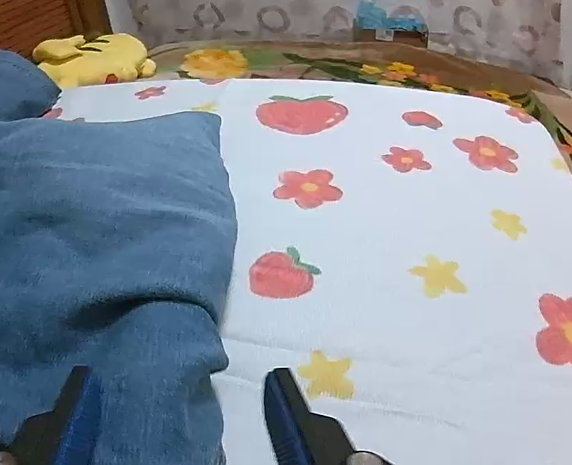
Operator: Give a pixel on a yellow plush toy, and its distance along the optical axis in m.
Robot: <90, 53>, 1.13 m
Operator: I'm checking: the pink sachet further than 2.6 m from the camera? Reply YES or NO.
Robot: not visible
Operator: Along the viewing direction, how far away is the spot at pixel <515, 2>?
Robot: 1.69 m
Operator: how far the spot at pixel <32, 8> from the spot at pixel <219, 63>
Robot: 0.62 m
